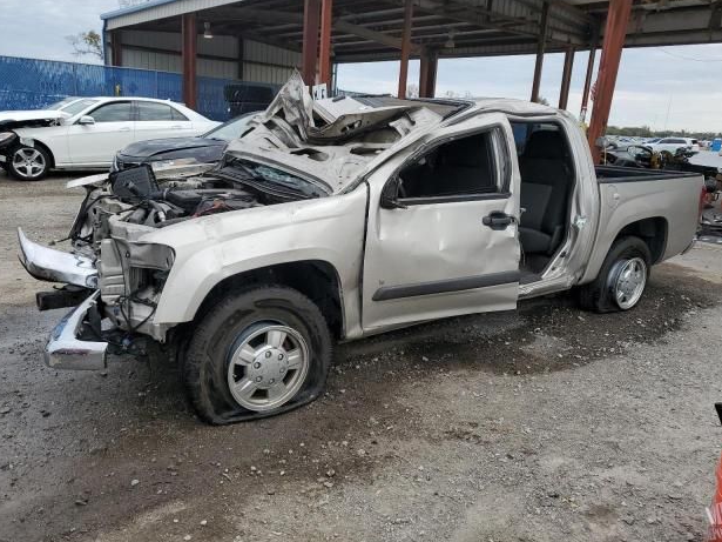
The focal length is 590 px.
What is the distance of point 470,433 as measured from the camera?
10.5 ft

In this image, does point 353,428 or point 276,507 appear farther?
point 353,428

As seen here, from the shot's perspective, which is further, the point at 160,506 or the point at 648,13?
the point at 648,13

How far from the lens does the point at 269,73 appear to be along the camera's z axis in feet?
88.6

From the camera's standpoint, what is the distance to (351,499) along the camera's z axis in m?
2.64

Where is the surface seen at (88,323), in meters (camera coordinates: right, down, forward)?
(-1.41, 0.27, 3.10)

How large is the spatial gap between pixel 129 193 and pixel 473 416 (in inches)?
101

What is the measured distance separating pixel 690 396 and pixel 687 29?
610 inches

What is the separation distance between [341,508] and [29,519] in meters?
1.27

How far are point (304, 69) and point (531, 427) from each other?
35.7ft

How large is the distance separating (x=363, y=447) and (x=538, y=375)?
1509mm

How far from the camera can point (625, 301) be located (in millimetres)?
5294

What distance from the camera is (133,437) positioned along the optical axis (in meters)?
3.03

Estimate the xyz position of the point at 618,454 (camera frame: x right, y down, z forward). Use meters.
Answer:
(1.33, 0.94, 3.06)

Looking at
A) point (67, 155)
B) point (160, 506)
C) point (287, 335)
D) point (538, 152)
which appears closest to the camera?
point (160, 506)

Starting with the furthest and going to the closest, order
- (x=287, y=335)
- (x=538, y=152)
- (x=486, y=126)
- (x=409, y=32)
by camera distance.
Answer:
(x=409, y=32) → (x=538, y=152) → (x=486, y=126) → (x=287, y=335)

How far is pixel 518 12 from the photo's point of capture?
55.1 feet

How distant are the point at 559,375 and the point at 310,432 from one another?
181 centimetres

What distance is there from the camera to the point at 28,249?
361cm

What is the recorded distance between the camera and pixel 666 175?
5.32 metres

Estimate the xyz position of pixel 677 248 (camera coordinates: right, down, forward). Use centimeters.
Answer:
(297, -21, 557)

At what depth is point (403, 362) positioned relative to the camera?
4.04 m
